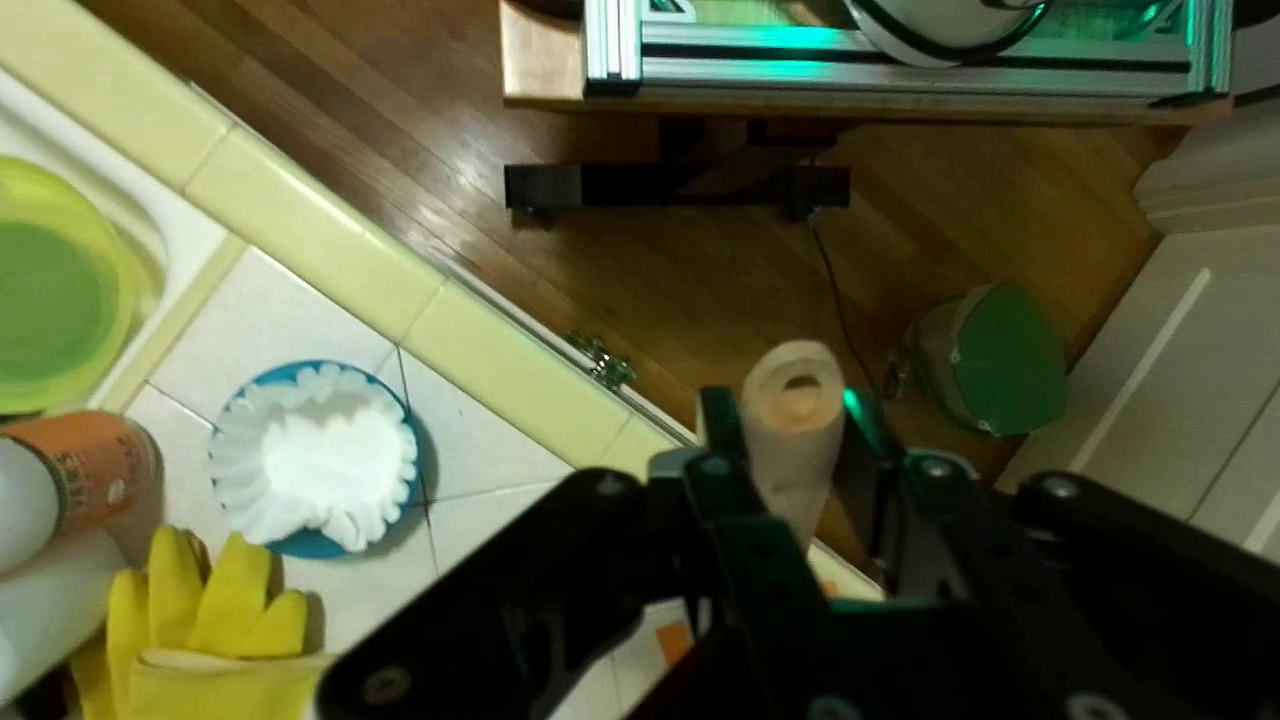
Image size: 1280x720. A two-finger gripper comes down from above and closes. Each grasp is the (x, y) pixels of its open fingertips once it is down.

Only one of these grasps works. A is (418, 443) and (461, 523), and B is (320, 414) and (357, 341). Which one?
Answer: B

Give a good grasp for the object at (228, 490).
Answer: [[245, 369], [297, 421]]

